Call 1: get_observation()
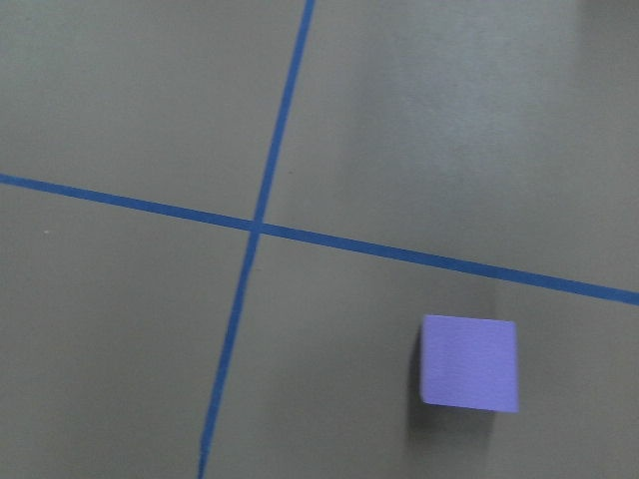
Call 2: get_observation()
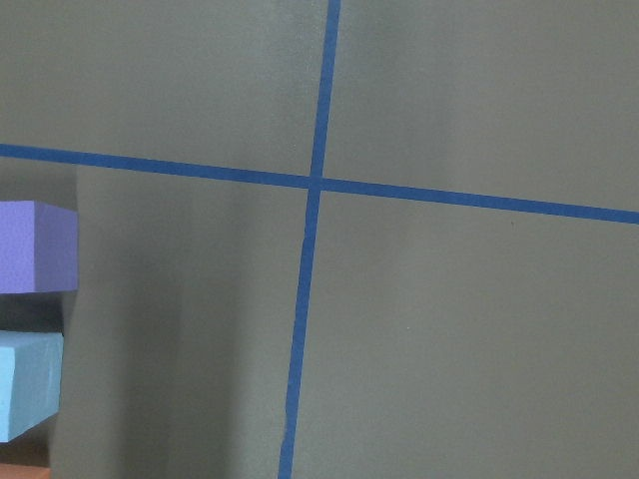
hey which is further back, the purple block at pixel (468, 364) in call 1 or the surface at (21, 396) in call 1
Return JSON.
{"estimate": "surface at (21, 396) in call 1"}
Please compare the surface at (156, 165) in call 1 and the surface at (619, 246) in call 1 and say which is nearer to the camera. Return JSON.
{"estimate": "surface at (619, 246) in call 1"}
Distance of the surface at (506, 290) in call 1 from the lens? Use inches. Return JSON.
{"estimate_in": 15.4}
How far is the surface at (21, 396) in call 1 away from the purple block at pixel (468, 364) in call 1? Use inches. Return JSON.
{"estimate_in": 15.9}
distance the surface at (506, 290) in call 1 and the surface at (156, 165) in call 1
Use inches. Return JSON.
{"estimate_in": 13.8}
